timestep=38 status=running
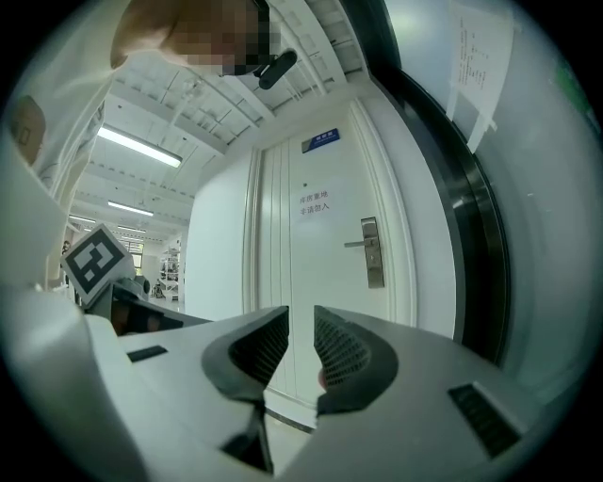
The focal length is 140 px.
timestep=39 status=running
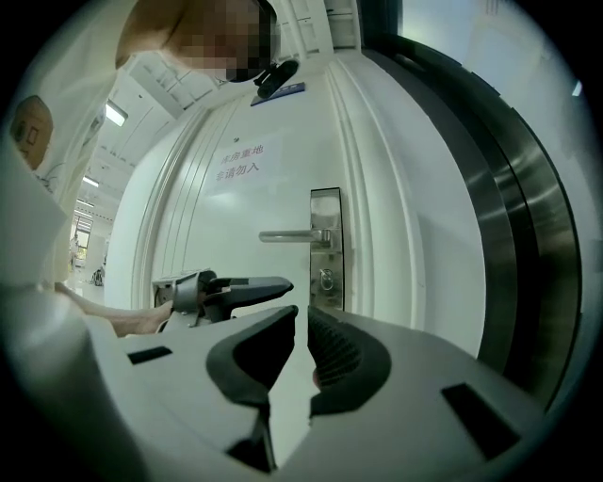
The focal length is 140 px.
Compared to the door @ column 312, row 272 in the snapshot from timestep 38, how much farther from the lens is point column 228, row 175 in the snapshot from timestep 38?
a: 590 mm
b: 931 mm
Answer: a
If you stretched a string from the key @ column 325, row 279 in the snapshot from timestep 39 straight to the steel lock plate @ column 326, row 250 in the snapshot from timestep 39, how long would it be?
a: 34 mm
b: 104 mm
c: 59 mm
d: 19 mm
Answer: c
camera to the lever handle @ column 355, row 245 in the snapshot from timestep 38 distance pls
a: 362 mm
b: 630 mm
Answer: b
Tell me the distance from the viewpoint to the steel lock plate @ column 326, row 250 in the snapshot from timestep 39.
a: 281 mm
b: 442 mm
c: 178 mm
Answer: a
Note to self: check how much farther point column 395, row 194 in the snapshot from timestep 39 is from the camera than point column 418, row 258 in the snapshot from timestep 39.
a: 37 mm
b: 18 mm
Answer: a
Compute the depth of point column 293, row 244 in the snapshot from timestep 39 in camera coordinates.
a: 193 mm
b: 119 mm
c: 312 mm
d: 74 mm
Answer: c
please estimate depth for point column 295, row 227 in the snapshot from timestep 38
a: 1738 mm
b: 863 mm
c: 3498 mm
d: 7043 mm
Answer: b
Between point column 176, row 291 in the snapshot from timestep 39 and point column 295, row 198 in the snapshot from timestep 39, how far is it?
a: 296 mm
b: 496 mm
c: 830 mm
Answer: a
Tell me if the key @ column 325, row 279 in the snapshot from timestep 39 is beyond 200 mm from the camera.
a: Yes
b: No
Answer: a
